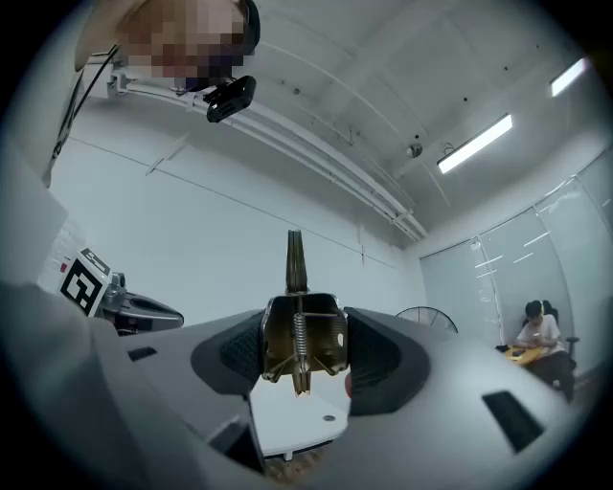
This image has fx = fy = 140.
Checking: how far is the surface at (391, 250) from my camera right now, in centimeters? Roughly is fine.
210
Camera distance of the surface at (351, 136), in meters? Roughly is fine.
1.70
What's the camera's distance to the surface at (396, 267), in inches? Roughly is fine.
79
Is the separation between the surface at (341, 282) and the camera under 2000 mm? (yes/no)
Yes.
